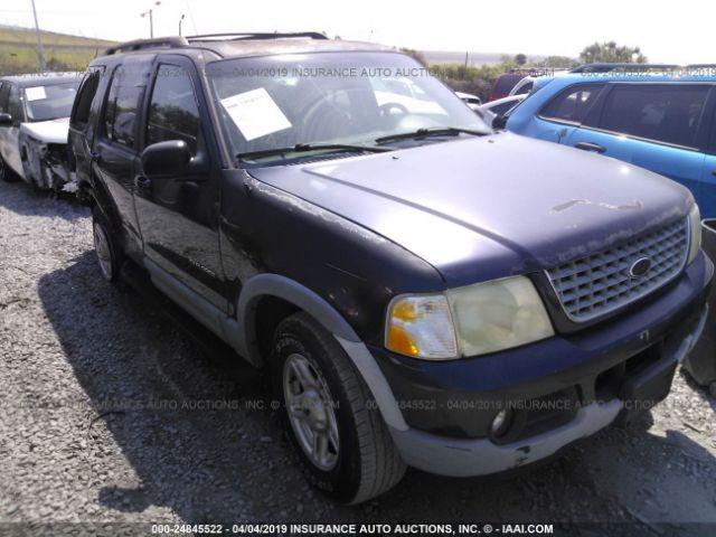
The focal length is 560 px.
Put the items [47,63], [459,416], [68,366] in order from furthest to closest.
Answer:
[47,63]
[68,366]
[459,416]

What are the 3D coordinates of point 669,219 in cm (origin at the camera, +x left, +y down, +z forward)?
(-130, -20, 234)

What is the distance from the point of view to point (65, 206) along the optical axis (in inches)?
309

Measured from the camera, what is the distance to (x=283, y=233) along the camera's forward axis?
89.8 inches

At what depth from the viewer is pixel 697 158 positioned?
4137 millimetres

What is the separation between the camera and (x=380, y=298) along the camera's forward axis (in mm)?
1874

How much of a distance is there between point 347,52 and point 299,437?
2.27 metres

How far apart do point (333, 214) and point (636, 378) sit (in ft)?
4.25

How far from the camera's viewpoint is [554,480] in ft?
8.29

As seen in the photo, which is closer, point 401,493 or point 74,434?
point 401,493

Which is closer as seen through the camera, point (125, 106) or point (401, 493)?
point (401, 493)

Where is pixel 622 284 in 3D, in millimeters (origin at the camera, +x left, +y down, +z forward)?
(-993, 61, 2104)

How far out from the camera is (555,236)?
1.97 m

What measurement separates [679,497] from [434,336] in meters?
1.49

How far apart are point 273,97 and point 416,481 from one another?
2023mm

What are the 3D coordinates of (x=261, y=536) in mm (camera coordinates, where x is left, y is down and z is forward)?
(399, 1104, 2311)

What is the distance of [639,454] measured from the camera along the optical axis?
2680mm

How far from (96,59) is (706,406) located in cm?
519

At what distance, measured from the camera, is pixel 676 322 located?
2250 mm

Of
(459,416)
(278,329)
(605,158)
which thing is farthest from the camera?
(605,158)

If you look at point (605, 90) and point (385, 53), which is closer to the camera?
point (385, 53)

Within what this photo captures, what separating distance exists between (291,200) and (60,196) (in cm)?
727

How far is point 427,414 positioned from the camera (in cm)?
185
